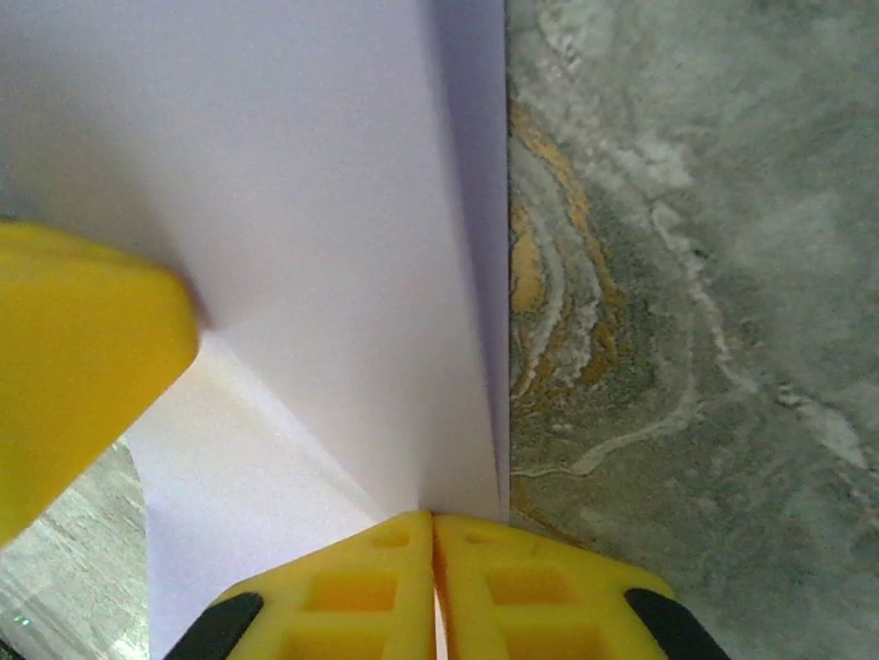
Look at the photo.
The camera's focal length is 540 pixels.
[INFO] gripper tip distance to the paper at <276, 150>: 3 inches
